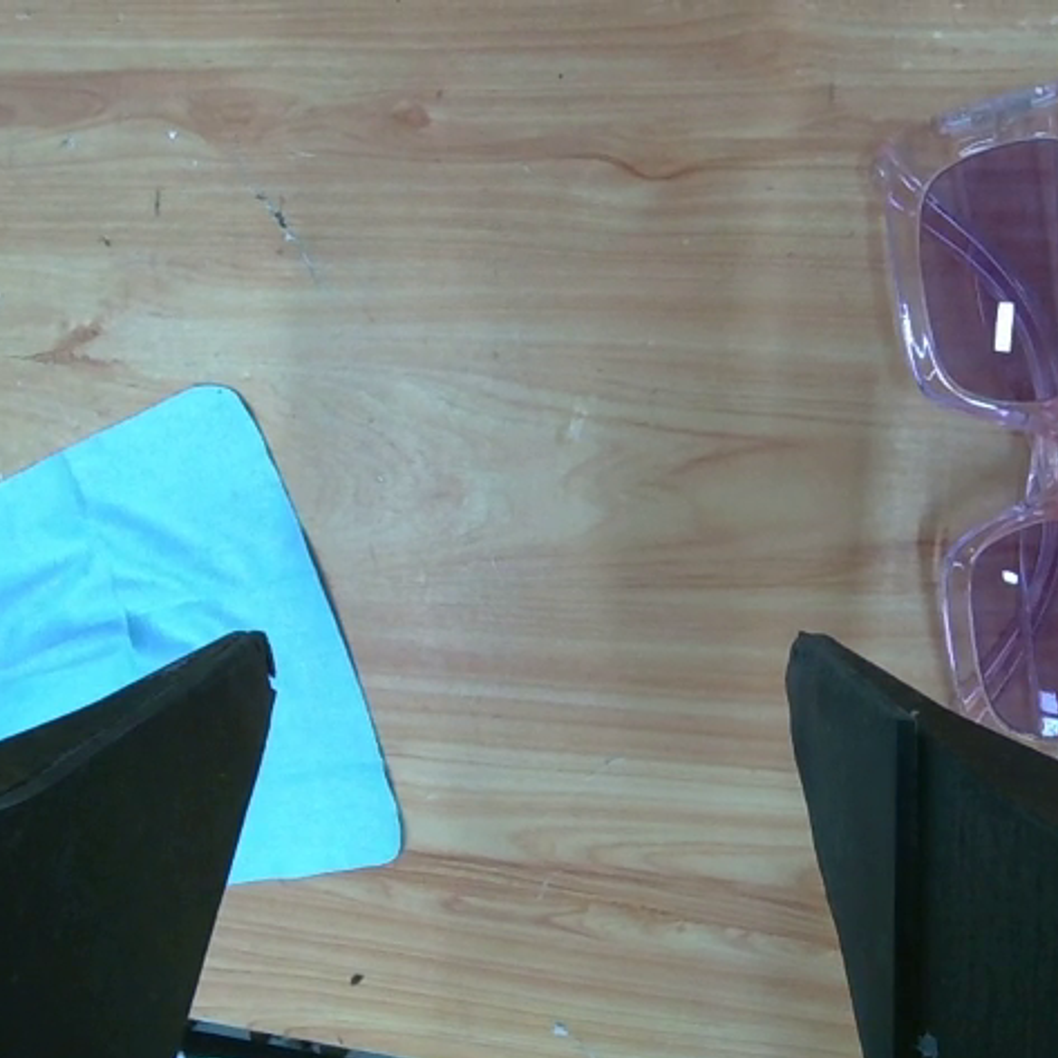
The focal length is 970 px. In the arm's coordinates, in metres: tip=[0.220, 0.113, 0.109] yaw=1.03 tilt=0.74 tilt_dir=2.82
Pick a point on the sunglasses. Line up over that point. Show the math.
Sunglasses: pixel (1034, 426)
Where the gripper would land: (614, 555)
Gap right in the image ≈ 0.095 m
Gap up in the image ≈ 0.034 m
Image right, in the arm's axes = (cos(yaw), sin(yaw)) = (cos(1.03), sin(1.03)) = (0.515, 0.857)
Image up, in the arm's axes = (-sin(yaw), cos(yaw)) = (-0.857, 0.515)
Move = gap right × image right + gap up × image up = 0.095 × (0.515, 0.857) + 0.034 × (-0.857, 0.515) = (0.020, 0.099) m
Goal = tip + move = (0.220, 0.113) + (0.020, 0.099) = (0.240, 0.212) m
Length of the move = √(0.020² + 0.099²) = 0.101 m
Lined up to begin with (within 0.02 m)? 0.101 ≥ 0.02, so no
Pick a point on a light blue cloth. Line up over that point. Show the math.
Light blue cloth: pixel (128, 602)
Where the gripper would land: (614, 555)
Gap right in the image ≈ -0.136 m
Gap up in the image ≈ -0.018 m
Image right, in the arm's axes = (cos(yaw), sin(yaw)) = (cos(1.03), sin(1.03)) = (0.515, 0.857)
Image up, in the arm's axes = (-sin(yaw), cos(yaw)) = (-0.857, 0.515)
Move = gap right × image right + gap up × image up = -0.136 × (0.515, 0.857) + (-0.018) × (-0.857, 0.515) = (-0.055, -0.126) m
Goal = tip + move = (0.220, 0.113) + (-0.055, -0.126) = (0.165, -0.013) m
Length of the move = √((-0.055)² + (-0.126)²) = 0.137 m
Lined up to begin with (within 0.02 m)? 0.137 ≥ 0.02, so no
